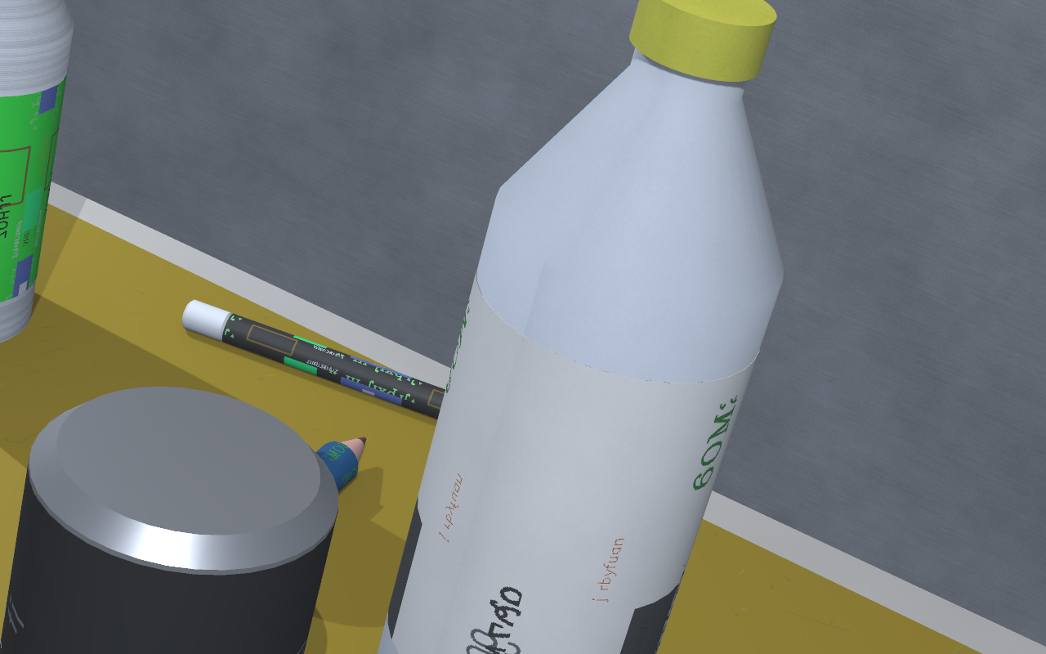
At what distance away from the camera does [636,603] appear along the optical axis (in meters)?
0.491

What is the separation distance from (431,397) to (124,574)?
12.37 inches

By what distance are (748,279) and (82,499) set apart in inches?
6.99

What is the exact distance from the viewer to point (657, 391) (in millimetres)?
457

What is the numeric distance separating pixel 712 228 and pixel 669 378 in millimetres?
35

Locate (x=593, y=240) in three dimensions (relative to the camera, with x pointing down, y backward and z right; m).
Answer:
(-0.019, -0.447, 0.015)

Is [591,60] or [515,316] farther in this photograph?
[591,60]

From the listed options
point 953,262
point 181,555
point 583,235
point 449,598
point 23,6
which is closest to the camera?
point 181,555

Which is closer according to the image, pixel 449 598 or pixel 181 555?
pixel 181 555

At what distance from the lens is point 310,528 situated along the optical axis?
13.55 inches

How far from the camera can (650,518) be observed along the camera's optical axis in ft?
1.563

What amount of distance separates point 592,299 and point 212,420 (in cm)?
11.3

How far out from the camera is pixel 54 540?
335 millimetres

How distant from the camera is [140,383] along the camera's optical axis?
0.623 m

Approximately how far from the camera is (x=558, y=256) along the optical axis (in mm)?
450

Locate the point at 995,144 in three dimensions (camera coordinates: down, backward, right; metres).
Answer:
(-0.082, -0.921, 0.212)

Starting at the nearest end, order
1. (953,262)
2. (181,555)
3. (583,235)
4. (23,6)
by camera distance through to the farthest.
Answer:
(181,555) < (583,235) < (23,6) < (953,262)

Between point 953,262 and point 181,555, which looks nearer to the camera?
point 181,555

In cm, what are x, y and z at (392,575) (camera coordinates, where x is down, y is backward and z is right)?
(6.9, -56.8, -3.6)

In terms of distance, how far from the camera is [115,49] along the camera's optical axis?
3.666 ft

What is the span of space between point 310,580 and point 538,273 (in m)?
0.124

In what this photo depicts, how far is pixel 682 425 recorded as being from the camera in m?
0.465

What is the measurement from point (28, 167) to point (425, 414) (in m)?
0.143
